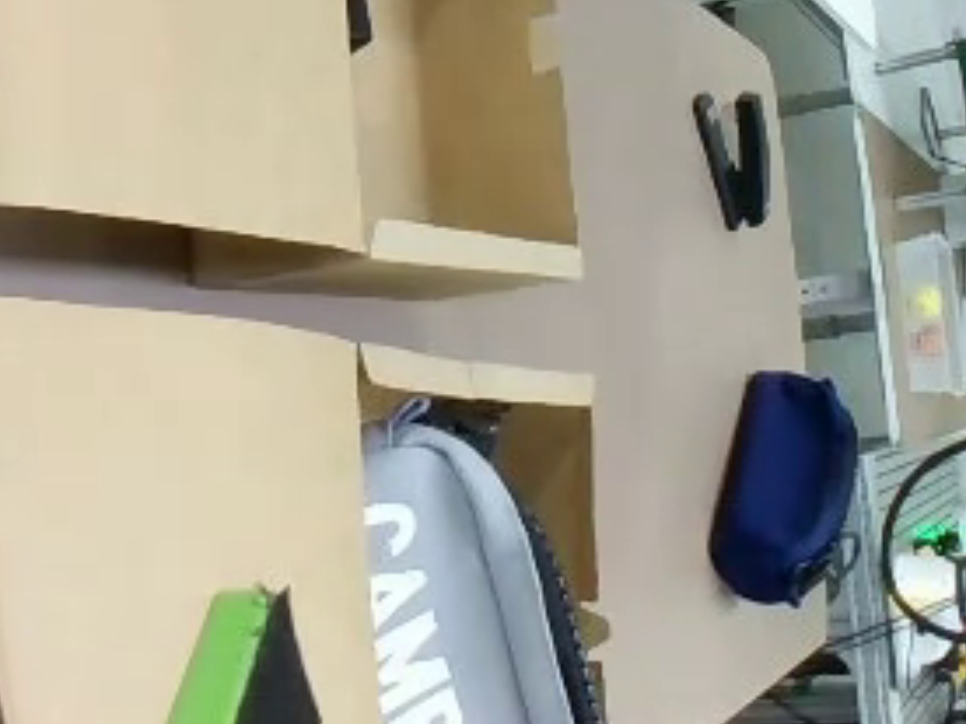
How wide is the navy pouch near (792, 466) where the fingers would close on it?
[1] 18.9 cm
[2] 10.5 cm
2
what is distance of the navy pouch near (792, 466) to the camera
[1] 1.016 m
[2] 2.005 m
1
